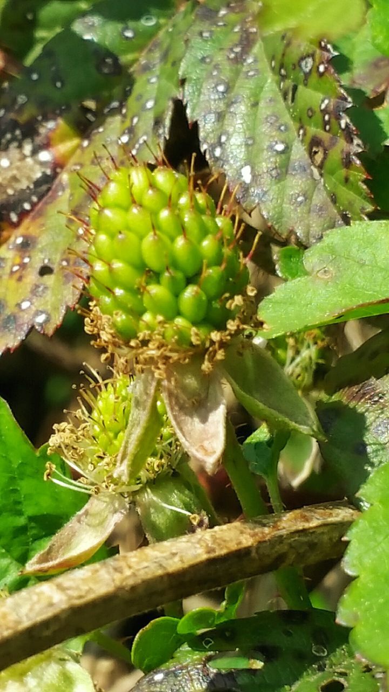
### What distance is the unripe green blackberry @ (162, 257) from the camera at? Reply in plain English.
Relative to the camera, the unripe green blackberry @ (162, 257) sits at a depth of 4.0 inches.

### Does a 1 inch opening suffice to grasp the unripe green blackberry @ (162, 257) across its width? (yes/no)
yes

